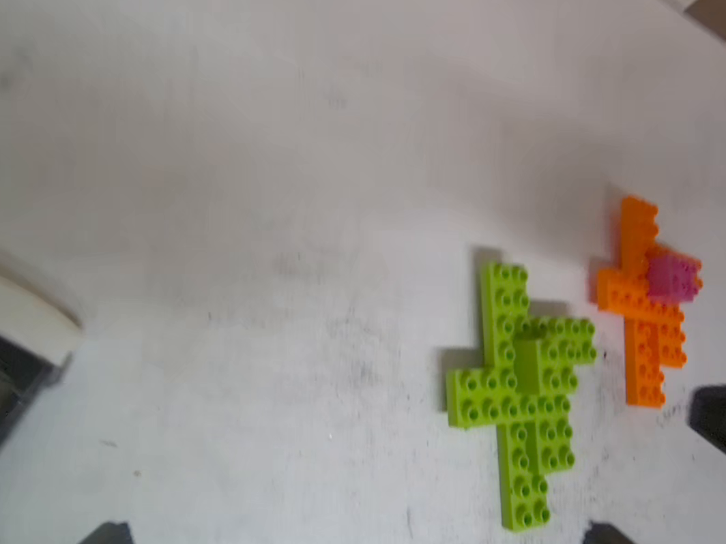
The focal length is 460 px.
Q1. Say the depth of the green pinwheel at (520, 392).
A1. Roughly 28.4 centimeters from the viewpoint.

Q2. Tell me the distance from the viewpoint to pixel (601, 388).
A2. The camera is 35.3 centimeters from pixel (601, 388).

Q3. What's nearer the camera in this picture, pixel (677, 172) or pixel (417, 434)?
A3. Pretty sure it's pixel (417, 434).

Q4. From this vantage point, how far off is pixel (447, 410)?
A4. Approximately 28.0 centimeters.

